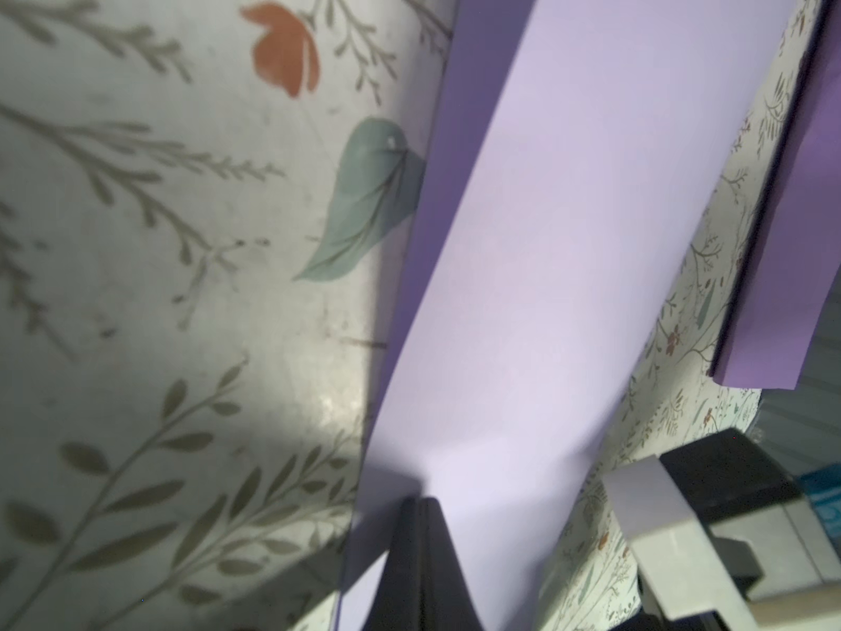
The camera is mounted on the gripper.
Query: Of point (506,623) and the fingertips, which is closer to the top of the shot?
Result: the fingertips
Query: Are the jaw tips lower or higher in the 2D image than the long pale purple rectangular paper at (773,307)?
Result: lower
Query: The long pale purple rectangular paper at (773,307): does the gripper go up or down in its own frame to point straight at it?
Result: down
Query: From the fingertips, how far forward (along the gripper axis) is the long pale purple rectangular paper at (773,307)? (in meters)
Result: roughly 0.169 meters
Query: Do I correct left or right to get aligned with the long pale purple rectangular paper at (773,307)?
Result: right
